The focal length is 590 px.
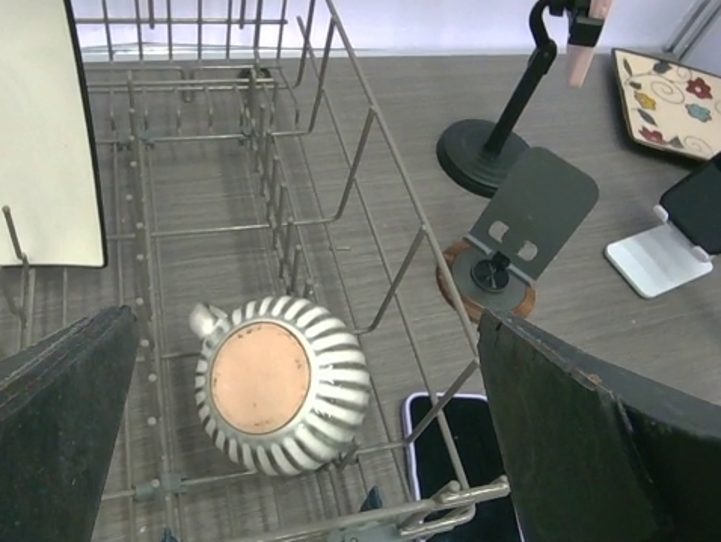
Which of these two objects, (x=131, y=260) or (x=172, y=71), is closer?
(x=131, y=260)

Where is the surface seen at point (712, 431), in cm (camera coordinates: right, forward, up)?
(4.1, 7.3, -1.9)

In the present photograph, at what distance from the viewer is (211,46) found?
2.156 ft

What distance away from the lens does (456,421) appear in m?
0.457

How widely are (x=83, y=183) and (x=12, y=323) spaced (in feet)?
0.435

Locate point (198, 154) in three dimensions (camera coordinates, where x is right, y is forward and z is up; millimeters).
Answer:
(-158, 562, 113)

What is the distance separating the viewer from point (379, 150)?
0.628 meters

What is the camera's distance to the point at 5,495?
0.274 feet

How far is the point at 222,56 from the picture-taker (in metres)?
0.659

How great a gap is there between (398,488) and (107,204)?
332 millimetres

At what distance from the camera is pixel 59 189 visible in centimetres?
36.9

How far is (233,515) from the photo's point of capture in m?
0.388

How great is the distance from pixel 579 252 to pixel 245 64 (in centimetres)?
41.6

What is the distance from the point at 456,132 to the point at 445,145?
2.8 cm

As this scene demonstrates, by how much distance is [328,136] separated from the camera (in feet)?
2.040

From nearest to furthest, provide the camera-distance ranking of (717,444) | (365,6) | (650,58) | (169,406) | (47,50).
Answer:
(717,444), (47,50), (169,406), (365,6), (650,58)

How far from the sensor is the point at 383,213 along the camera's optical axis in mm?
577

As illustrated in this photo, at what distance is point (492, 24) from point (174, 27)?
0.433 meters

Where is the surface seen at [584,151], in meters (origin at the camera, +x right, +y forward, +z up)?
(0.263, 0.711, 0.141)

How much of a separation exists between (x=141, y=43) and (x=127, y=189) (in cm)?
17.2

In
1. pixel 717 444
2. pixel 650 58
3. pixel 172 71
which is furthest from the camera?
pixel 650 58

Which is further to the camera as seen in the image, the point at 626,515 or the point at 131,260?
the point at 131,260

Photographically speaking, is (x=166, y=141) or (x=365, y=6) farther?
(x=365, y=6)
